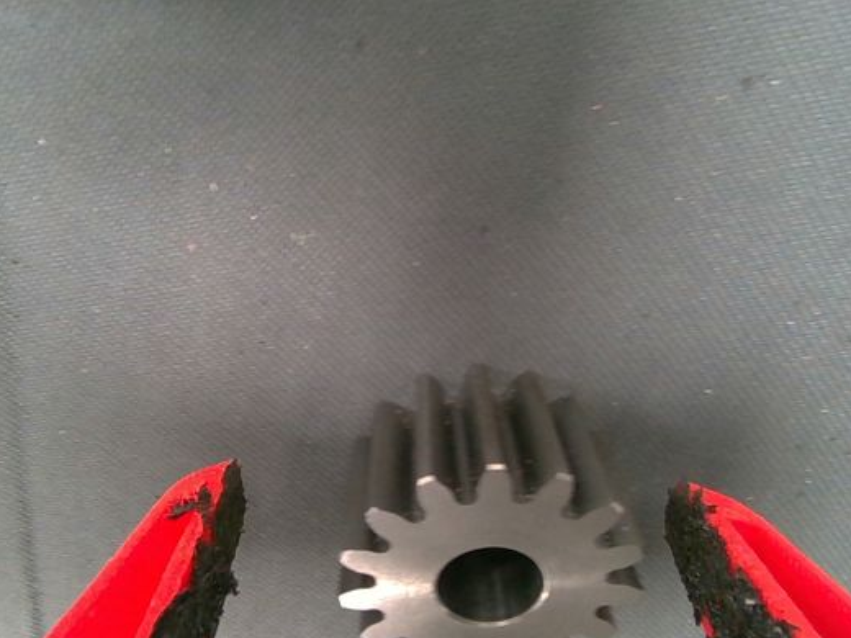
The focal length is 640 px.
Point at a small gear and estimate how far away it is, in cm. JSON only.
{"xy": [501, 565], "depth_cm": 9.5}
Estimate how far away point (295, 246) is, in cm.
9.3
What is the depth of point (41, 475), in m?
0.12
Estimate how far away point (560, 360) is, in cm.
10.1
